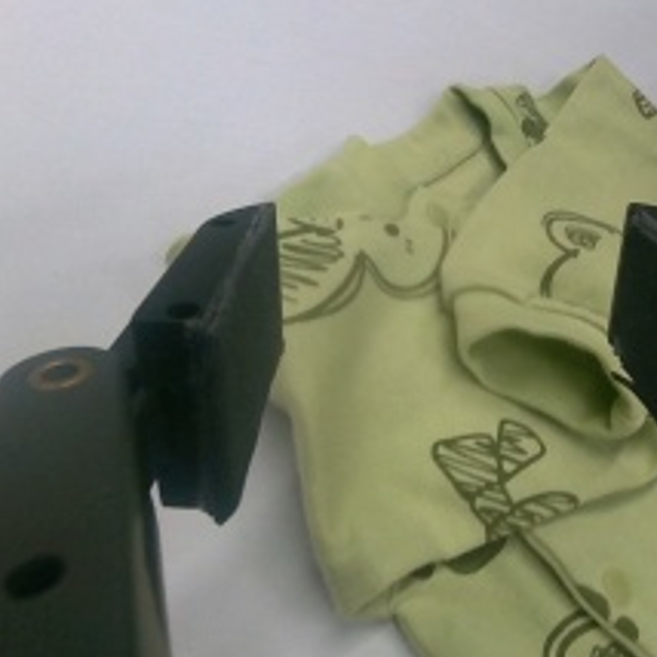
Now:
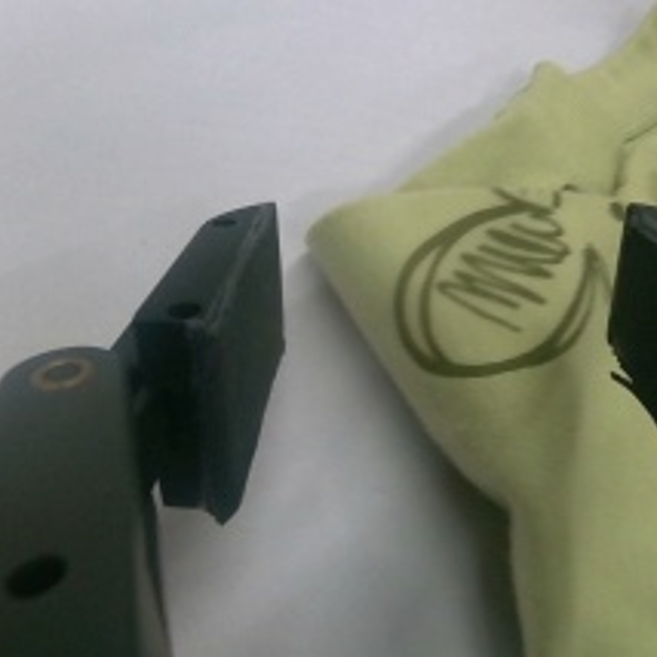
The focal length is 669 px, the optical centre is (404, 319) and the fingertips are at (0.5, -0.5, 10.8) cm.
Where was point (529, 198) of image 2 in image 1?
[317, 223]
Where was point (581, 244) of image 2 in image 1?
[355, 250]
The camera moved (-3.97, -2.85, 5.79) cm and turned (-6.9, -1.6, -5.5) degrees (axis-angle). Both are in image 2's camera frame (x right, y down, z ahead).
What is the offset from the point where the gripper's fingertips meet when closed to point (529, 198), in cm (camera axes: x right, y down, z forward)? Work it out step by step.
Match in image 1: (317, 223)
Lens distortion: small
Corrected for the turn = (317, 223) rotated by (6.9, 1.6, 5.5) degrees = (348, 132)
Shift in x = 348 - 529 = -181 px
Pixels from centre = 348 - 404 = -56 px
Depth = (focal length × move right - pixels from centre × move ahead) / shift = (669 × (-3.97) - (-56) × 5.79) / (-181) = (-2655.93 - (-324.24)) / (-181) = -2331.69 / (-181) = 12.9 cm
Right of the camera = (x - centre x) × depth / focal length = (529 - 404) × 12.9 / 669 = 2.4 cm
Down from the camera = (y - centre y) × depth / focal length = (198 - 319) × 12.9 / 669 = -2.3 cm
From the fingertips = (right, down, depth) - fingertips = (2.4, -2.3, 12.9) - (0.5, -0.5, 10.8) = (1.9, -1.8, 2.1) cm
If I closed now, would that point be between the fingertips? no
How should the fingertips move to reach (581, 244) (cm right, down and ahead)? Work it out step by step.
Match in image 1: (355, 250)
Lens distortion: small
Corrected for the turn = (355, 250) rotated by (6.9, 1.6, 5.5) degrees = (384, 164)
Shift in x = 384 - 581 = -197 px
Pixels from centre = 384 - 404 = -20 px
Depth = (focal length × move right - pixels from centre × move ahead) / shift = (669 × (-3.97) - (-20) × 5.79) / (-197) = (-2655.93 - (-115.8)) / (-197) = -2540.13 / (-197) = 12.9 cm
Right of the camera = (x - centre x) × depth / focal length = (581 - 404) × 12.9 / 669 = 3.4 cm
Down from the camera = (y - centre y) × depth / focal length = (244 - 319) × 12.9 / 669 = -1.4 cm
From the fingertips = (right, down, depth) - fingertips = (3.4, -1.4, 12.9) - (0.5, -0.5, 10.8) = (2.9, -0.9, 2.1) cm
If I closed now, would that point be between the fingertips? no
